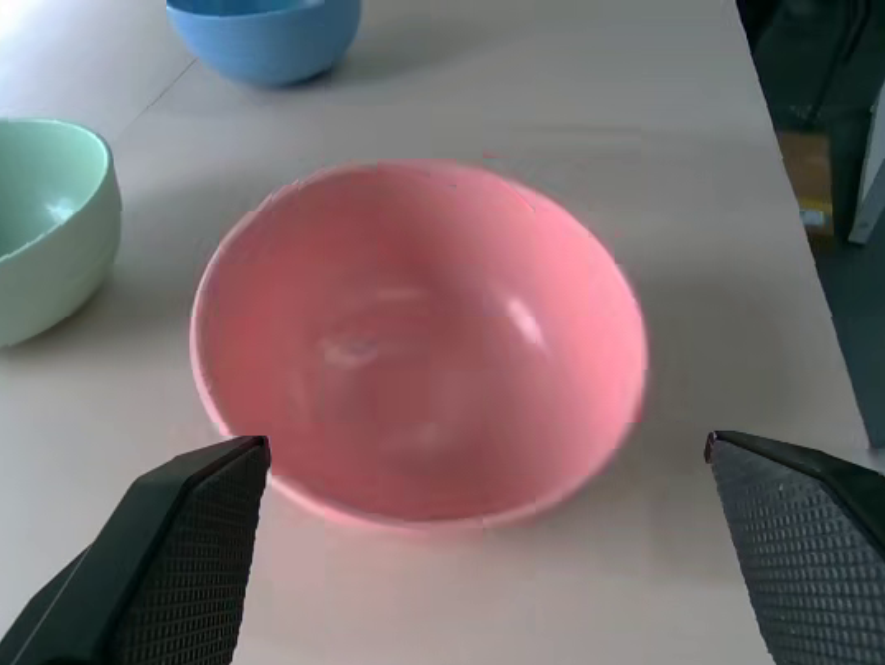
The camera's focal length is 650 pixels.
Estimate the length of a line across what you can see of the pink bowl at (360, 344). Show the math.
Real size ≈ 13.5 cm
Edges: (190, 344), (646, 344)
Apparent size = 646 − 190 = 456 px
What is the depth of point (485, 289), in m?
0.253
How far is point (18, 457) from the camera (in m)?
0.243
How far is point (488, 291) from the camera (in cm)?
25.3
